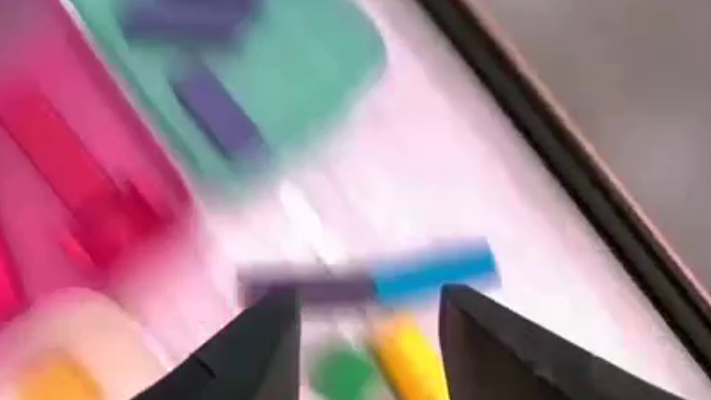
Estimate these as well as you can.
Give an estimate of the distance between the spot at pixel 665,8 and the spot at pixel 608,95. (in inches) 11.6 in
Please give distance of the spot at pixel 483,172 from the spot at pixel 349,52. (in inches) 4.6 in
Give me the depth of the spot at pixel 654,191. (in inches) 53.6 in
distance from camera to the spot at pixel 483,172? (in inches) 15.3 in
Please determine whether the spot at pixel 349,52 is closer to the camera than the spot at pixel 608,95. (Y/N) Y
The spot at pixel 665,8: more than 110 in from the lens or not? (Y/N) N
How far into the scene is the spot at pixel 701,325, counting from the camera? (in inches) 14.8 in
